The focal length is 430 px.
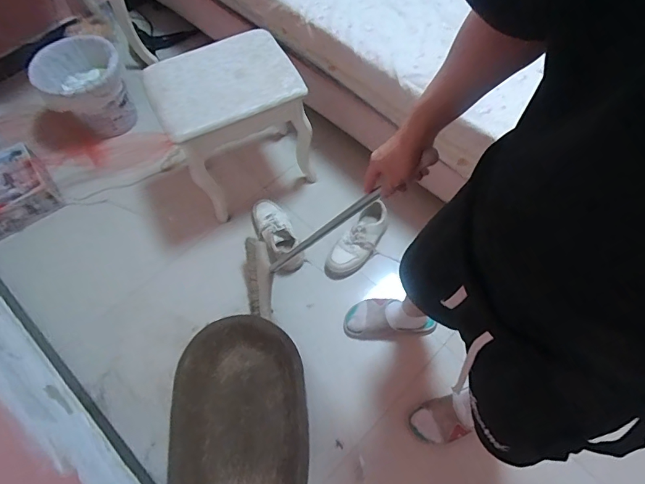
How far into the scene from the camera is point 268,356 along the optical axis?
1.267 meters

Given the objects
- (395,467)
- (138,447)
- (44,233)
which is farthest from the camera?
(44,233)

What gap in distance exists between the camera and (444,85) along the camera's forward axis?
478 millimetres

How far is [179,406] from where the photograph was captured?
120.3 cm

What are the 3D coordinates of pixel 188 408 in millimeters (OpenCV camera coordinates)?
(-363, 457, 1206)

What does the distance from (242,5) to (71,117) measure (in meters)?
0.764

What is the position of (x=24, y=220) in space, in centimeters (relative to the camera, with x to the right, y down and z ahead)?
(-101.7, -7.5, 156.3)

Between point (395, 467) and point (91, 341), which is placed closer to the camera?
point (395, 467)

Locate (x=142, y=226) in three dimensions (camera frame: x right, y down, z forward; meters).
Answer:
(-0.662, -0.058, 1.650)

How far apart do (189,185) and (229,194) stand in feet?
0.924

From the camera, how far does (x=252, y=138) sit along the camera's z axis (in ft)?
5.207

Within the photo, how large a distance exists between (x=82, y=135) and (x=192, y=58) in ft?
2.509

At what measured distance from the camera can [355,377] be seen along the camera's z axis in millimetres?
1245

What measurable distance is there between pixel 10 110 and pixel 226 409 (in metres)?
1.505

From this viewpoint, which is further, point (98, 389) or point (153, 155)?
point (153, 155)

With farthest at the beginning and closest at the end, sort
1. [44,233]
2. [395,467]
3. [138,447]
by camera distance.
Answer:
1. [44,233]
2. [138,447]
3. [395,467]

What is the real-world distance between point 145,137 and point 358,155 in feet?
2.603

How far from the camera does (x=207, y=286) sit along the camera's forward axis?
153.9 cm

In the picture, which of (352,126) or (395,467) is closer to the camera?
(395,467)

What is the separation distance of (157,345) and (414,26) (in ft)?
4.168

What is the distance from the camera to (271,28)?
128.3 centimetres

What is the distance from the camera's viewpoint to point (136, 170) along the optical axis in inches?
65.07

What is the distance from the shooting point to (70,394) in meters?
1.179
